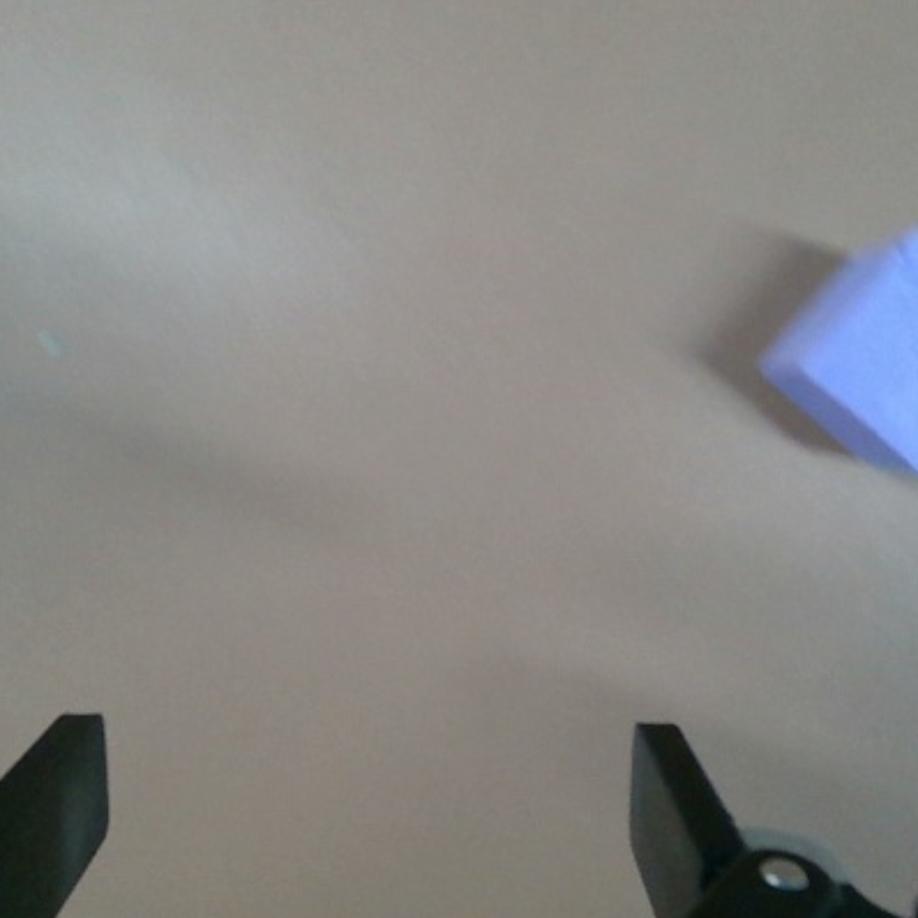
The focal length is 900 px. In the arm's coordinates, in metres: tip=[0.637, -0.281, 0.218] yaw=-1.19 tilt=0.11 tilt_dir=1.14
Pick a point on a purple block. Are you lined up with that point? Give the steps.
Purple block: at (905, 356)
Going straight down, the gripper lands at: (445, 570)
Error right in the image ≈ 0.165 m
Error up in the image ≈ 0.084 m
Image right, in the arm's axes = (cos(yaw), sin(yaw)) = (cos(-1.19), sin(-1.19)) = (0.372, -0.928)
Image up, in the arm's axes = (-sin(yaw), cos(yaw)) = (0.928, 0.372)
Move = error right × image right + error up × image up = 0.165 × (0.372, -0.928) + 0.084 × (0.928, 0.372) = (0.139, -0.122) m
Goal = tip + move = (0.637, -0.281) + (0.139, -0.122) = (0.776, -0.403) m
Length of the move = √(0.139² + (-0.122)²) = 0.185 m
Lined up (within 0.02 m)? 0.185 ≥ 0.02, so no
